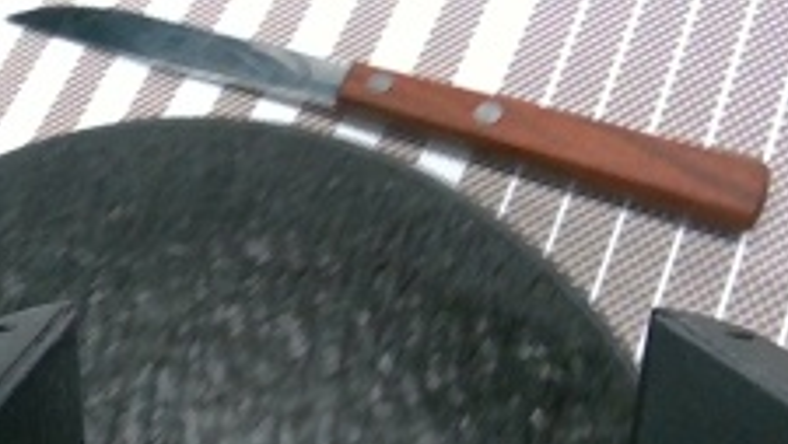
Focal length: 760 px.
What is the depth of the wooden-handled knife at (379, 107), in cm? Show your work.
True span: about 20.5 cm
Opposite edges: (8, 18), (764, 201)
Span in the image = sqrt((764 - 8)^2 + (201 - 18)^2) = 778 px
Depth = focal length * true span / span in the image = 760 * 20.5 / 778 = 20.0 cm
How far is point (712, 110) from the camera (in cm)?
18.4
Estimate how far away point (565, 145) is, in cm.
17.4
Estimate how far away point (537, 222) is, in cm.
17.9
